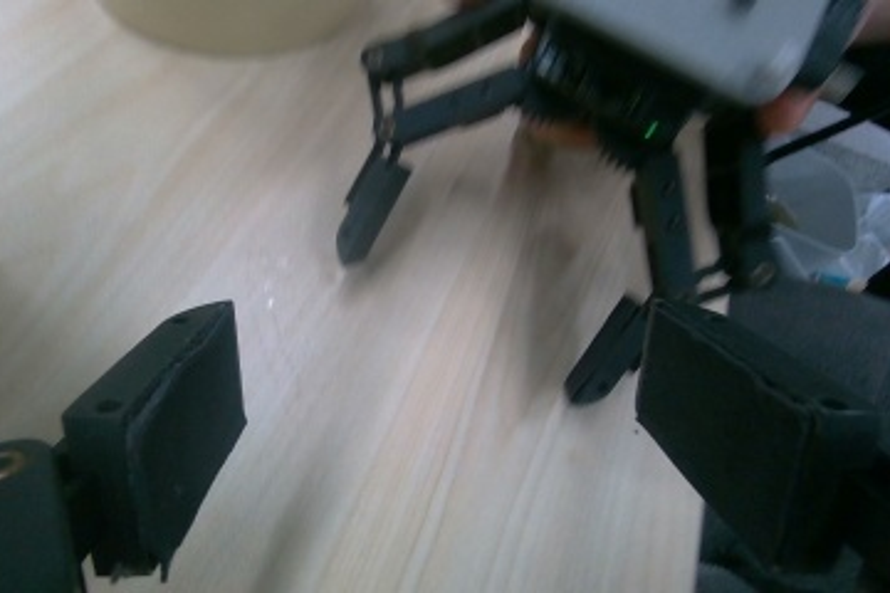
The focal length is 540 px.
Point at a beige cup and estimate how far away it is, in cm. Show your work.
Location: (236, 28)
Edges: (129, 27), (337, 27)
Span in the image = 337 - 129 = 208 px
Physical span ≈ 9.2 cm
Distance = focal length · physical span / span in the image = 540 · 9.2 / 208 = 23.9 cm
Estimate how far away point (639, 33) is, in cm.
12.5
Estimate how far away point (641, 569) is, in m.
0.168
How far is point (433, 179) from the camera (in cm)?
22.8
